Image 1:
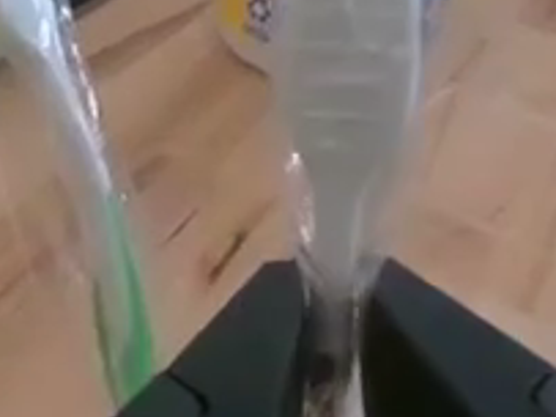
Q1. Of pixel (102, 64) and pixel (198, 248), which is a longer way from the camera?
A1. Pixel (102, 64).

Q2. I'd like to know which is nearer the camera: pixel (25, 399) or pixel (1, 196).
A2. Pixel (25, 399).

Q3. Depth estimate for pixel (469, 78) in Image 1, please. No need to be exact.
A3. Roughly 431mm.

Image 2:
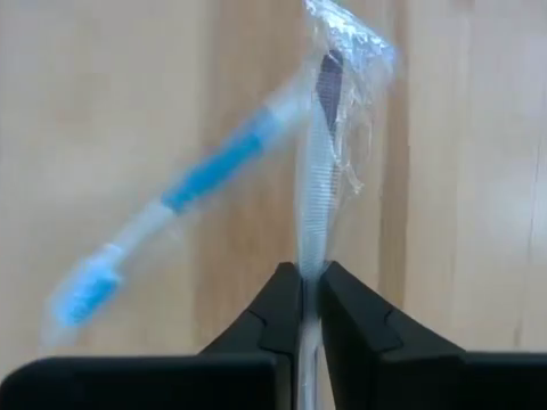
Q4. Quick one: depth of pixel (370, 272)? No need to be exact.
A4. Roughly 183mm.

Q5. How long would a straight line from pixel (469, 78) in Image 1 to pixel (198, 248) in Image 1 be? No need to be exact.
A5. Roughly 184mm.

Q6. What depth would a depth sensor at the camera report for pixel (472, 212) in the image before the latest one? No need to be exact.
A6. Roughly 353mm.

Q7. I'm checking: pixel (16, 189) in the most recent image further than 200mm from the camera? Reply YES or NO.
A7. NO.

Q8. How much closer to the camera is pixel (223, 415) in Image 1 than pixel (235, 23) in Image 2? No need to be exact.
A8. 100mm.

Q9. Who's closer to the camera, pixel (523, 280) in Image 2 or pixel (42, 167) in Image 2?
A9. Pixel (42, 167) in Image 2.

